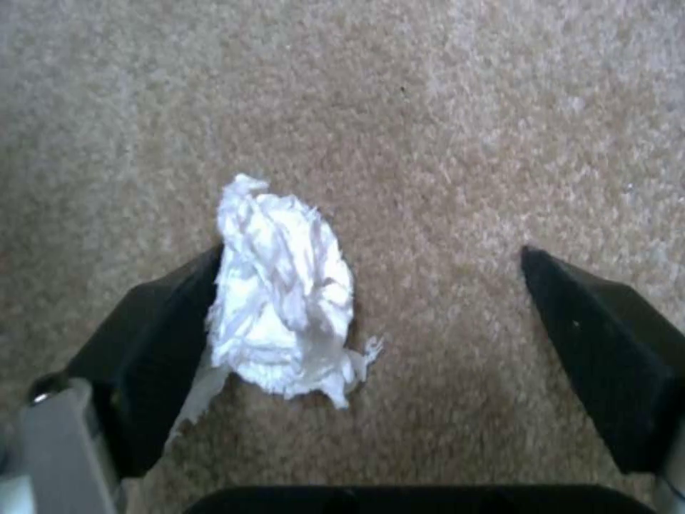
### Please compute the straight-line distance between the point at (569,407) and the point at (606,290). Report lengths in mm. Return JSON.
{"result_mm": 36}

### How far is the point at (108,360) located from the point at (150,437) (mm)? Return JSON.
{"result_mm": 18}

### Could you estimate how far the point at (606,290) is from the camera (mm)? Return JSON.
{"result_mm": 86}

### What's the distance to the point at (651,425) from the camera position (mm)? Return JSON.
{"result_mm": 70}

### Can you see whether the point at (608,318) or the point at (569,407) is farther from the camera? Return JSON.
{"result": "point at (569,407)"}

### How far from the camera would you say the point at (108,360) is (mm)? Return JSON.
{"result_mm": 70}

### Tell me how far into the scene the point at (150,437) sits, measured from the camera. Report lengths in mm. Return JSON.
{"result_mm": 78}

